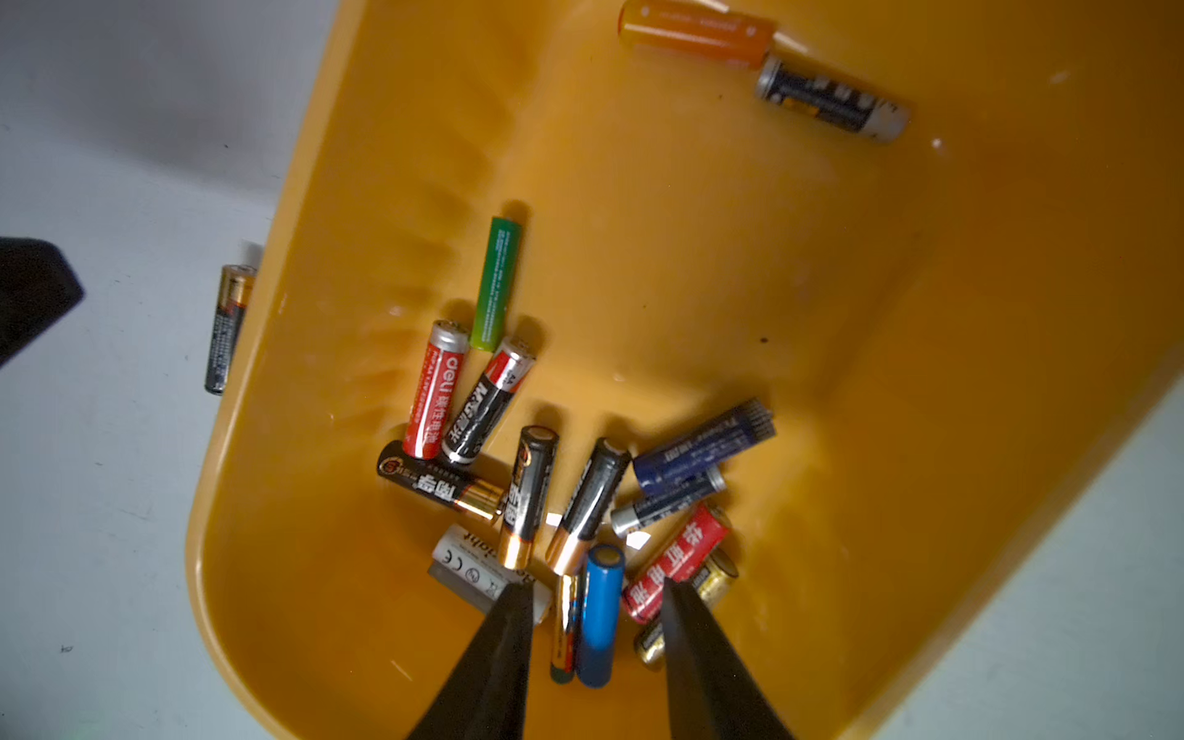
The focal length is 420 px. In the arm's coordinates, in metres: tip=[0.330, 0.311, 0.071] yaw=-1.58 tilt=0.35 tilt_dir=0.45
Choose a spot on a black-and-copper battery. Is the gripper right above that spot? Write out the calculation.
Black-and-copper battery: pixel (236, 283)
Going straight down, the gripper lands at: (616, 500)
Error right in the image ≈ -0.141 m
Error up in the image ≈ 0.069 m
Image right, in the arm's axes = (cos(yaw), sin(yaw)) = (cos(-1.58), sin(-1.58)) = (-0.009, -1.000)
Image up, in the arm's axes = (-sin(yaw), cos(yaw)) = (1.000, -0.009)
Move = error right × image right + error up × image up = -0.141 × (-0.009, -1.000) + 0.069 × (1.000, -0.009) = (0.070, 0.140) m
Goal = tip + move = (0.330, 0.311) + (0.070, 0.140) = (0.400, 0.451) m
Length of the move = √(0.070² + 0.140²) = 0.157 m
Lined up (within 0.02 m)? 0.157 ≥ 0.02, so no
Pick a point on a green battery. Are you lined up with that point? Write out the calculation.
Green battery: pixel (503, 229)
Going straight down, the gripper lands at: (616, 500)
Error right in the image ≈ -0.038 m
Error up in the image ≈ 0.086 m
Image right, in the arm's axes = (cos(yaw), sin(yaw)) = (cos(-1.58), sin(-1.58)) = (-0.009, -1.000)
Image up, in the arm's axes = (-sin(yaw), cos(yaw)) = (1.000, -0.009)
Move = error right × image right + error up × image up = -0.038 × (-0.009, -1.000) + 0.086 × (1.000, -0.009) = (0.086, 0.037) m
Goal = tip + move = (0.330, 0.311) + (0.086, 0.037) = (0.416, 0.348) m
Length of the move = √(0.086² + 0.037²) = 0.094 m
Lined up (within 0.02 m)? 0.094 ≥ 0.02, so no
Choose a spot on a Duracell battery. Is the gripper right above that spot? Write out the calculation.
Duracell battery: pixel (610, 458)
Going straight down, the gripper lands at: (616, 500)
Error right in the image ≈ -0.002 m
Error up in the image ≈ 0.015 m
Image right, in the arm's axes = (cos(yaw), sin(yaw)) = (cos(-1.58), sin(-1.58)) = (-0.009, -1.000)
Image up, in the arm's axes = (-sin(yaw), cos(yaw)) = (1.000, -0.009)
Move = error right × image right + error up × image up = -0.002 × (-0.009, -1.000) + 0.015 × (1.000, -0.009) = (0.015, 0.002) m
Goal = tip + move = (0.330, 0.311) + (0.015, 0.002) = (0.345, 0.313) m
Length of the move = √(0.015² + 0.002²) = 0.015 m
Lined up (within 0.02 m)? 0.015 < 0.02, so yes
